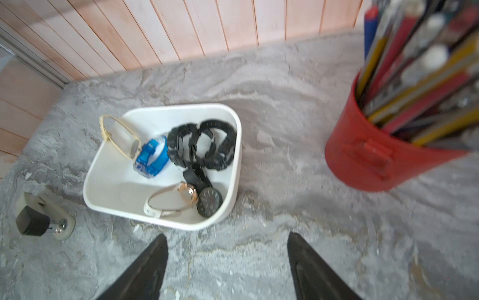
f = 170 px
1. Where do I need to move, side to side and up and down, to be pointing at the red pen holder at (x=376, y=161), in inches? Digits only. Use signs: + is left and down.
[-5.1, -0.5]
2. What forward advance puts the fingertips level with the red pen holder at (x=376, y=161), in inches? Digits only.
2.6
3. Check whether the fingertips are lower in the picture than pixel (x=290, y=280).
no
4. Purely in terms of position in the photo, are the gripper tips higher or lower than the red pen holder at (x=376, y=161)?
lower
